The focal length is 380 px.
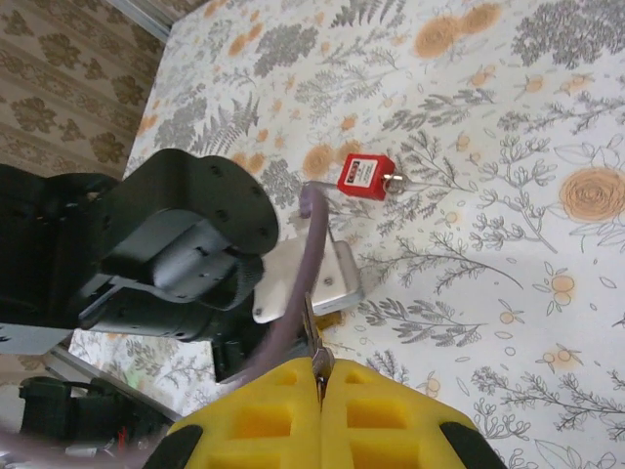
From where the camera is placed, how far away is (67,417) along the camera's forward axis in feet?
1.463

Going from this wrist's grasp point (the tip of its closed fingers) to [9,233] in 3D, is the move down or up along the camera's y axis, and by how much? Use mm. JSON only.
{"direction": "up", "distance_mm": 36}

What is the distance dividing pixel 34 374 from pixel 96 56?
644mm

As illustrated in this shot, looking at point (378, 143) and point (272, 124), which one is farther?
point (272, 124)

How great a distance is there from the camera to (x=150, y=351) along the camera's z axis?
522 millimetres

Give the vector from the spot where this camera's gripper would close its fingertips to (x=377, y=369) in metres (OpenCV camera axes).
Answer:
(0.050, 0.077, 0.223)

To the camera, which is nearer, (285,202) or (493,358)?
(493,358)

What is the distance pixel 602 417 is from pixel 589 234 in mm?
113

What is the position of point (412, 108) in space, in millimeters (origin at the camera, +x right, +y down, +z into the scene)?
(95, -122, 372)

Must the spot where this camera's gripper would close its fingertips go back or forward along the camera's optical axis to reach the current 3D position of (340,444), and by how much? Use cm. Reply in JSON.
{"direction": "back", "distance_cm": 3.5}

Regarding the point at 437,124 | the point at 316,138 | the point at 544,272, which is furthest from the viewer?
the point at 316,138

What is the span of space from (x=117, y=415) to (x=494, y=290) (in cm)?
48.4

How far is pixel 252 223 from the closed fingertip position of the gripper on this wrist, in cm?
11.2

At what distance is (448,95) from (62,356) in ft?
2.486

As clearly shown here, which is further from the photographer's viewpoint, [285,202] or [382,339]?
[285,202]

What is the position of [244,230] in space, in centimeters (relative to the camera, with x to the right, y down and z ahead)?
(-3.4, -0.2, 18.5)

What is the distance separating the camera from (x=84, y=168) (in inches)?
30.46

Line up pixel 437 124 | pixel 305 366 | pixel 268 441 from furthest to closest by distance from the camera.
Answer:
pixel 437 124, pixel 305 366, pixel 268 441

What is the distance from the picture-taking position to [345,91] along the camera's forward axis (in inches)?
17.16

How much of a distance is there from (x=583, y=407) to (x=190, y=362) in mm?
396

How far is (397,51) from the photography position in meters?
0.405

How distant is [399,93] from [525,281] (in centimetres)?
22.2

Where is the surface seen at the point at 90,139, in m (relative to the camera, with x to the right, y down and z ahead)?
(-0.466, -0.196, 0.781)

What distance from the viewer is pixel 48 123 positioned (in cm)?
72.3

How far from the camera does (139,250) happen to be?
0.172 metres

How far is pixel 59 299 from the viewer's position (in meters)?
0.181

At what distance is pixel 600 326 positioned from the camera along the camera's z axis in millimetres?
235
